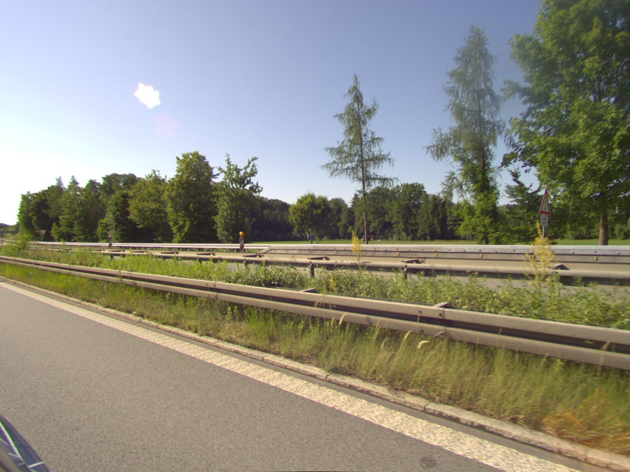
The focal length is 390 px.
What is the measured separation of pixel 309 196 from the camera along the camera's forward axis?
97.2 ft

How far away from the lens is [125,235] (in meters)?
49.1

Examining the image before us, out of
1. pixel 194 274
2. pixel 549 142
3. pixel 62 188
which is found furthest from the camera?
pixel 62 188

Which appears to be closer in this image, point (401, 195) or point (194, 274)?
point (194, 274)

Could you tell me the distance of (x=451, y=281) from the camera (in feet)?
16.7

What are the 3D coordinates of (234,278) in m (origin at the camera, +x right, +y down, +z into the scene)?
(-1.64, 0.83, 7.95)

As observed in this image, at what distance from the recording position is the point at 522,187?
20.4m

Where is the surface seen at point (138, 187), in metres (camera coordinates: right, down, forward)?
(-20.60, -5.49, 45.75)

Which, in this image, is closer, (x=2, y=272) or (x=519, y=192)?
(x=2, y=272)

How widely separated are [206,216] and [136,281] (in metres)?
28.9

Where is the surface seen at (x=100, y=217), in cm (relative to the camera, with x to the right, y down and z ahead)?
(-3401, -281, 6227)

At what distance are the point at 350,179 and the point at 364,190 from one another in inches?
44.7

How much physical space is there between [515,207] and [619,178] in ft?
20.2

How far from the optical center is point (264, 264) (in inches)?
302

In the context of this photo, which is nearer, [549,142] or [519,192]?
[549,142]

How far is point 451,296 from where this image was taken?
5319 millimetres

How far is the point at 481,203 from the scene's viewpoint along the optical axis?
1895 cm

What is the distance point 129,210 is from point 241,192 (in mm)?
19405

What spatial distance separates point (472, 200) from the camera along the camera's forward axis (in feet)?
64.9

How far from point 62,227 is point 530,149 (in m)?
87.2

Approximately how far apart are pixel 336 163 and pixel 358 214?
11.4 feet

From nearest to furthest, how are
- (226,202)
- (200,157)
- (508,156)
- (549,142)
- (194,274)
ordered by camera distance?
(194,274) < (549,142) < (508,156) < (226,202) < (200,157)

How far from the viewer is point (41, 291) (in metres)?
11.5
